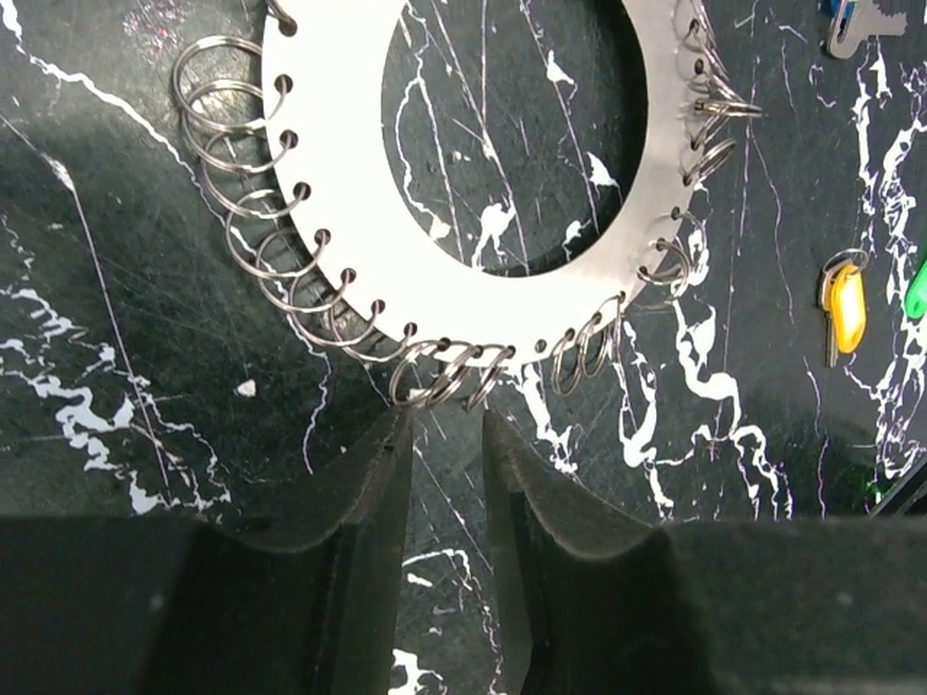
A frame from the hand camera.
sideways offset of the green key from fingertips: right: 10 inches
camera-to-green key distance: 12 inches
